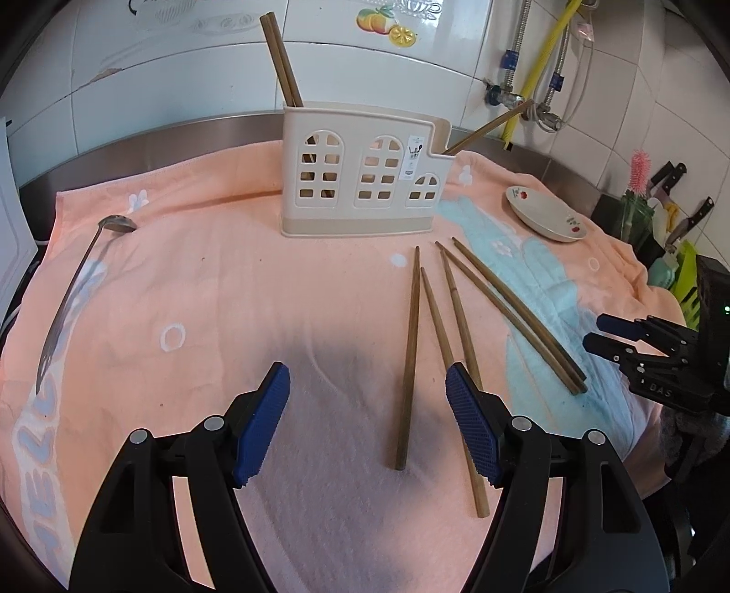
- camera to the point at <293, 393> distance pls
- 176 mm.
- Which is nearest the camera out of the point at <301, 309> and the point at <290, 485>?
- The point at <290, 485>.
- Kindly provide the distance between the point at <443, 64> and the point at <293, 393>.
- 503 mm.
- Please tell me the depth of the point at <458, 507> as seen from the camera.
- 134 mm.
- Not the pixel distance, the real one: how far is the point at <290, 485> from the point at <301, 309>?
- 139 mm.
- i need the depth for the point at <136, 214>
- 269 mm.
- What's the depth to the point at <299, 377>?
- 186 mm.
